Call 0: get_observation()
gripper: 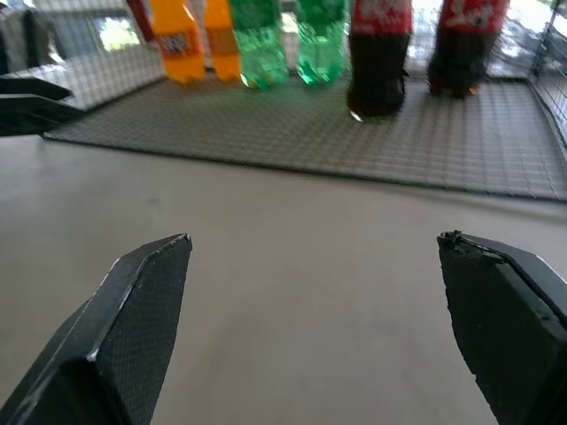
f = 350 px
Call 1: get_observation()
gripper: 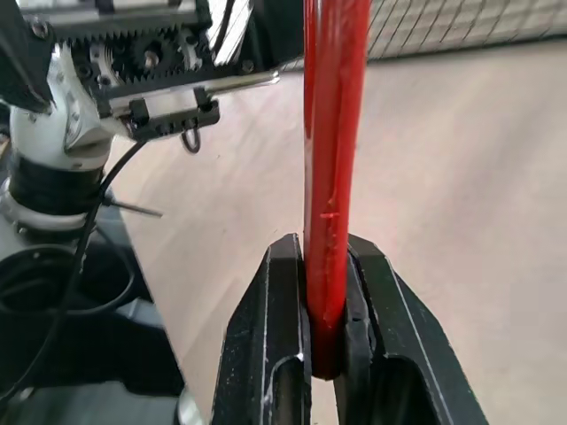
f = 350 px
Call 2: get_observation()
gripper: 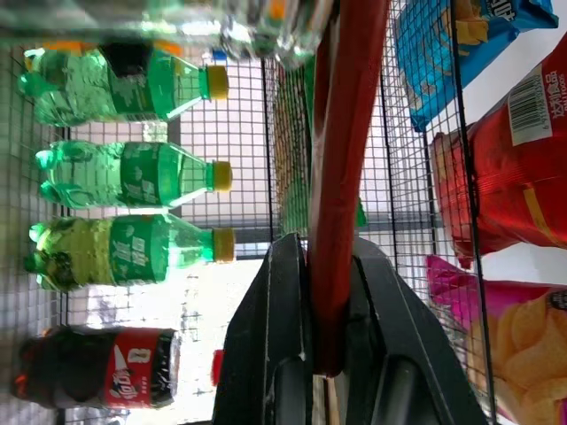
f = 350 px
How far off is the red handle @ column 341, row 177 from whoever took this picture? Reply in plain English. 5.9 cm or so.
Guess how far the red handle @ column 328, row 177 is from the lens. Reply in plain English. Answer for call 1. Maybe 5.7 cm.
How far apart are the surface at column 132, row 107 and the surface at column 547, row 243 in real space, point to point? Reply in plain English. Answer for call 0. ~41.5 cm
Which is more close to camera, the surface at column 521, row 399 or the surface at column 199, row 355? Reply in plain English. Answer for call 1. Closer: the surface at column 521, row 399
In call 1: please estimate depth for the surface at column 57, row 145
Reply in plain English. The camera is 22.9 cm from the surface at column 57, row 145.
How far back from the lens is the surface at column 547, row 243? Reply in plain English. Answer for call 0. Maybe 17.8 cm.
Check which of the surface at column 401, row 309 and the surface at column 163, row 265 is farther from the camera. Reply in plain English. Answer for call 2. The surface at column 163, row 265, it's more distant.
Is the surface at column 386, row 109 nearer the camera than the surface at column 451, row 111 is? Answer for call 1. No.
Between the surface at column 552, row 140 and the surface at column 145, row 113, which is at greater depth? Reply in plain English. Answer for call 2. Looks like the surface at column 145, row 113.
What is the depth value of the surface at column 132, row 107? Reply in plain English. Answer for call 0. 41.2 cm.
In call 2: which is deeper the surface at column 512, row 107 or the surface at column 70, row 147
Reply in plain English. The surface at column 70, row 147 is the farther one.
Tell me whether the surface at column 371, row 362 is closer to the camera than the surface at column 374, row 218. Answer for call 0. Yes.
